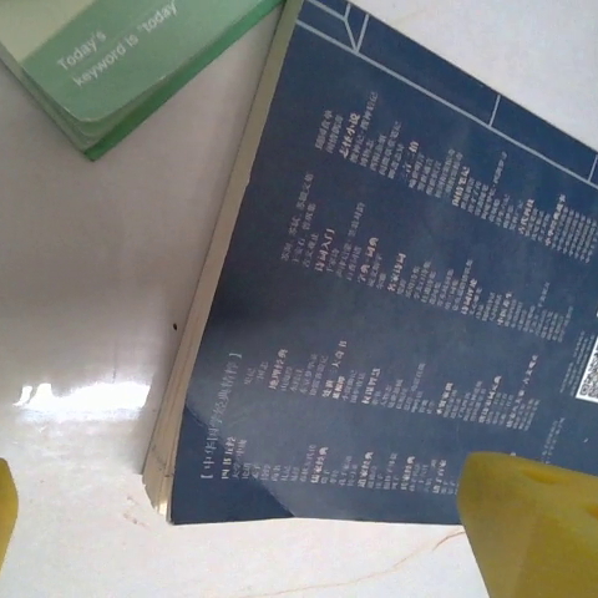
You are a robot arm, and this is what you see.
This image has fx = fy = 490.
> Using screen coordinates where y increases downward, is the dy needed to move a cursor from the green packet located at (116, 64) to the book negative or positive? Return JSON.
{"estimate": "positive"}
> If a second camera were placed far out along the first camera's view direction, facing back at it, which object would it see as closer, the book or the green packet located at (116, 64)? Return JSON.
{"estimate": "the book"}
> If the camera's near clipping plane were pushed steadily outward, which of the green packet located at (116, 64) or the book would get clipped first? Return JSON.
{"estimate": "the green packet"}
> Which side of the book is its far side from the gripper, left or right, as the camera sees it? Return JSON.
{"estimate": "right"}
> If the image is given a quarter turn counterclockwise, would the green packet located at (116, 64) end up above or below the book? Return JSON.
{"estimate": "below"}
> Which thirds line would the green packet located at (116, 64) have to cross the centre of the frame to reach: left or right? Return JSON.
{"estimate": "right"}
